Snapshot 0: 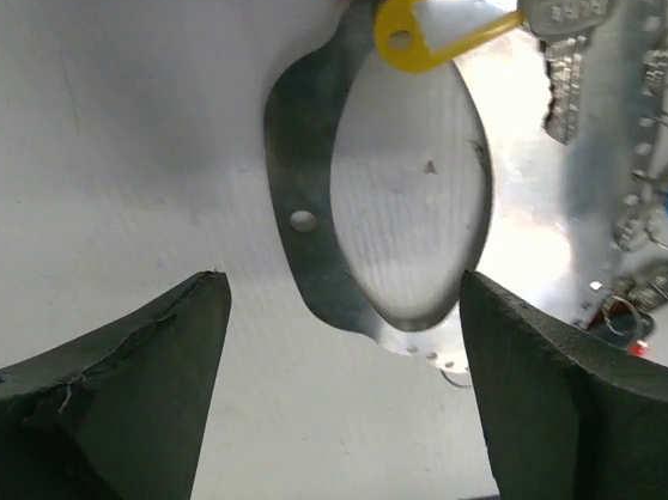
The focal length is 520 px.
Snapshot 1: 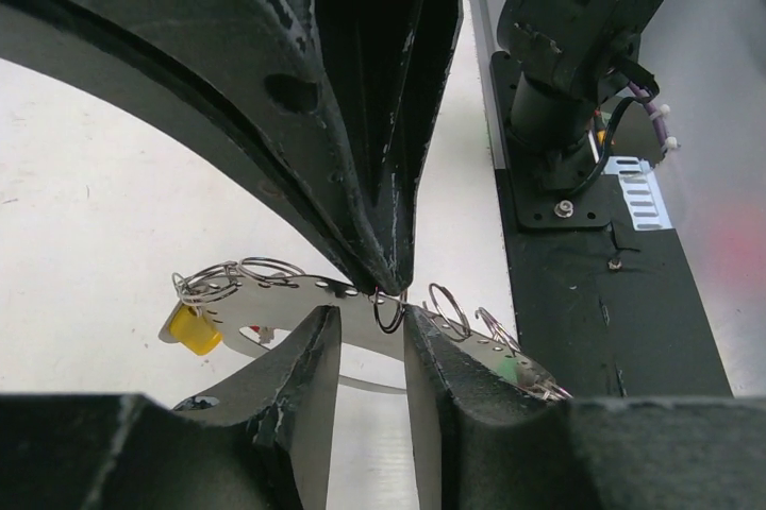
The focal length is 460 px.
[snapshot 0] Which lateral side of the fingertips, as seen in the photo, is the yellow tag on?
right
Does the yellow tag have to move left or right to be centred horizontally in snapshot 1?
right
